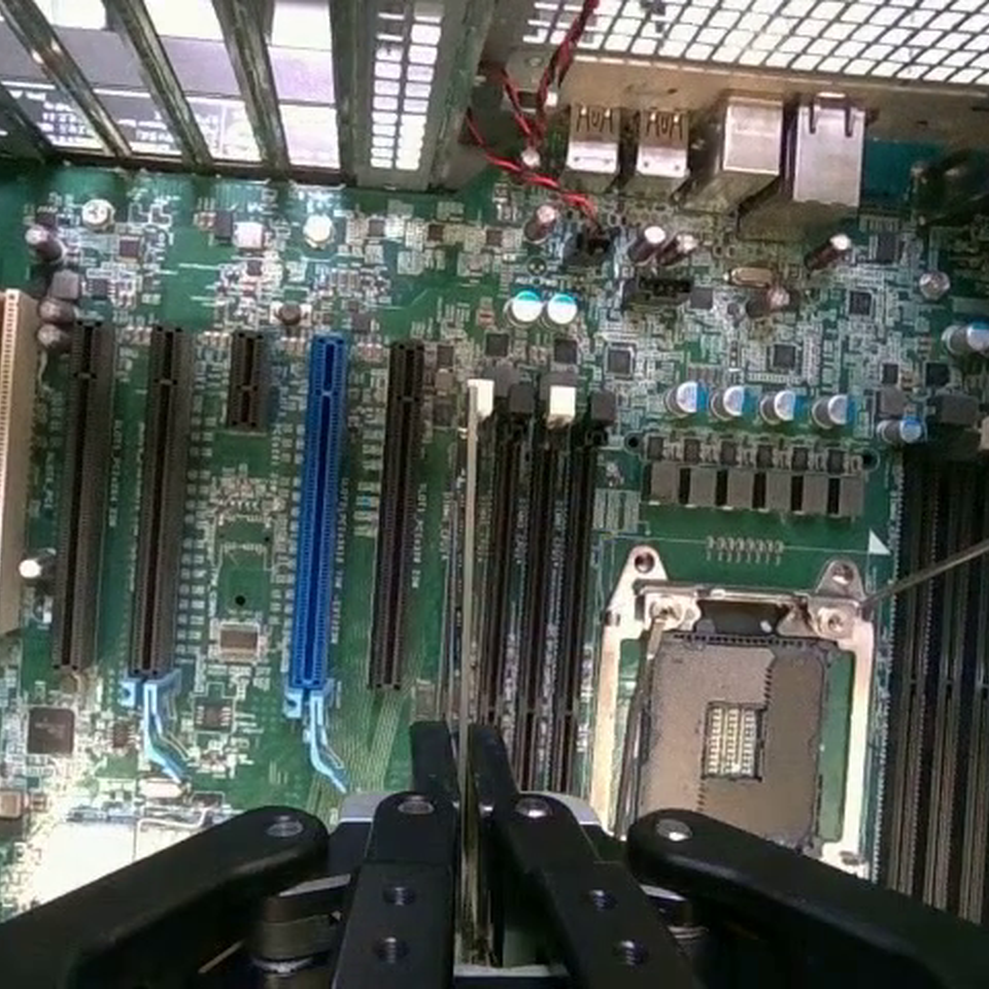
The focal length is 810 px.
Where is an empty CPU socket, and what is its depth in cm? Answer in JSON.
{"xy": [736, 709], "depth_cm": 21.9}
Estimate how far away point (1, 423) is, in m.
0.198
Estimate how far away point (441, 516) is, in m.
0.217
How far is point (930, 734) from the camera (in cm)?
22.1
